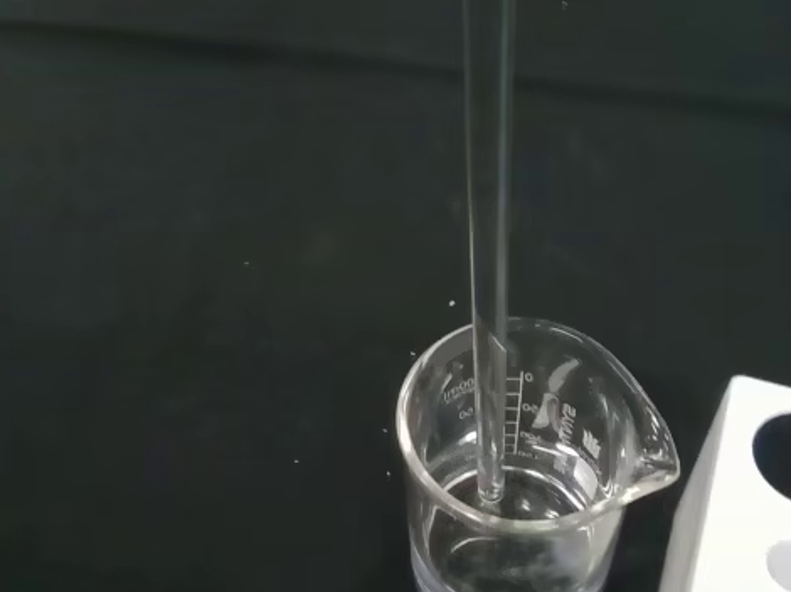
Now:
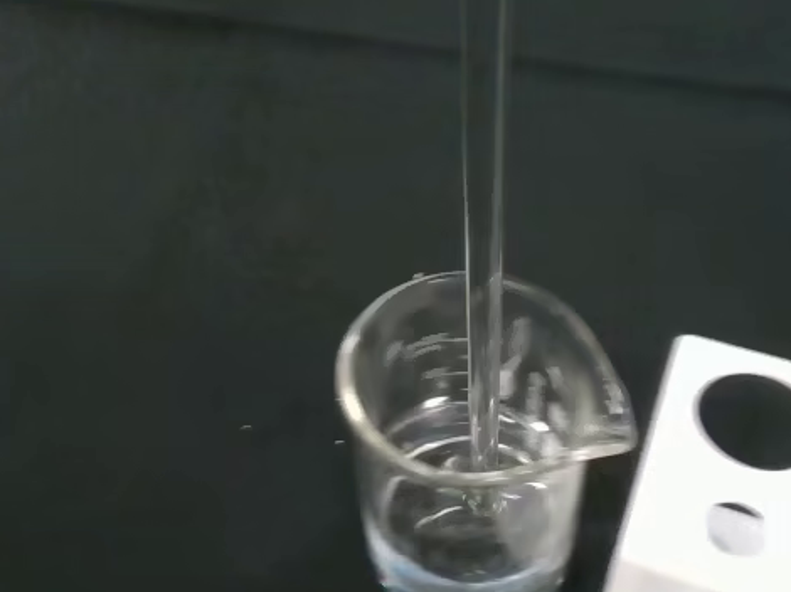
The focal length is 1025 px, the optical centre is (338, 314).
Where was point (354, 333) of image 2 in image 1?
[411, 379]
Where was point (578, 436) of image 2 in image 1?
[620, 470]
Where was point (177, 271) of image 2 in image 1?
[204, 305]
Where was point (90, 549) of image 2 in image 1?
[145, 588]
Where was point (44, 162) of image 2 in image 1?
[62, 198]
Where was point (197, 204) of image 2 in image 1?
[218, 236]
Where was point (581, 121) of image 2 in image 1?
[585, 141]
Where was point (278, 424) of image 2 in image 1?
[317, 456]
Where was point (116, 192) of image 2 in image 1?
[137, 227]
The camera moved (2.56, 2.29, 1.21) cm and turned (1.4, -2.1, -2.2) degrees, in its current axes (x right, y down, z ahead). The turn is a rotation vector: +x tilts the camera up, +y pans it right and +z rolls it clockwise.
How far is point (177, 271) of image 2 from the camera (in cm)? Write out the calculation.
Match in image 1: (204, 305)
Lens distortion: small
Corrected for the turn = (204, 305) rotated by (-1.4, 2.1, 2.2) degrees = (242, 326)
Disparity in x = 242 − 177 = 65 px
Pixels from centre = 242 − 338 = -96 px
Depth = (focal length × move right − pixels from centre × move ahead) / disparity = (1025 × 2.56 − (-96) × 1.21) / 65 = (2624 − (-116.16)) / 65 = 2740.16 / 65 = 42.2 cm
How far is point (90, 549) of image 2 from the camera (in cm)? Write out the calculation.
Match in image 1: (145, 588)
Lens distortion: small
Corrected for the turn = (145, 588) rotated by (-1.4, 2.1, 2.2) degrees = (172, 606)
Disparity in x = 172 − 90 = 82 px
Pixels from centre = 172 − 338 = -166 px
Depth = (focal length × move right − pixels from centre × move ahead) / disparity = (1025 × 2.56 − (-166) × 1.21) / 82 = (2624 − (-200.86)) / 82 = 2824.86 / 82 = 34.4 cm
